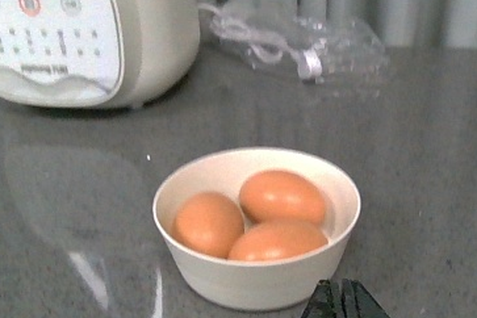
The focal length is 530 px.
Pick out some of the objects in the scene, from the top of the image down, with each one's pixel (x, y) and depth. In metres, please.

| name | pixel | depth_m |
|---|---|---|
| clear plastic bag | [266, 36] | 0.657 |
| white cable | [268, 46] | 0.643 |
| brown egg | [268, 195] | 0.327 |
| brown egg | [208, 222] | 0.295 |
| brown egg | [267, 241] | 0.277 |
| white bowl | [276, 285] | 0.271 |

